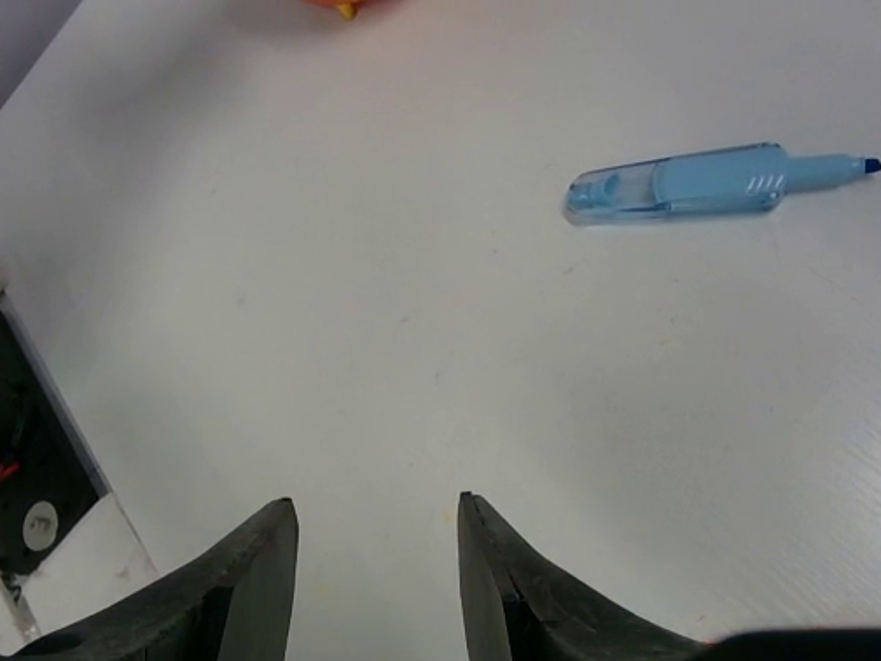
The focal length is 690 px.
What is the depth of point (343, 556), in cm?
32.3
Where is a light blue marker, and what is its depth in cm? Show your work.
Location: (743, 179)
Endpoints: (720, 150), (727, 214)
Apparent span = sqrt((727 - 720)**2 + (214 - 150)**2) = 64 px
Actual span ~ 2.6 cm
Distance from the camera = focal length * actual span / apparent span = 690 * 2.6 / 64 = 28.0 cm
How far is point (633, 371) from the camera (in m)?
0.280
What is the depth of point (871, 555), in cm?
23.0
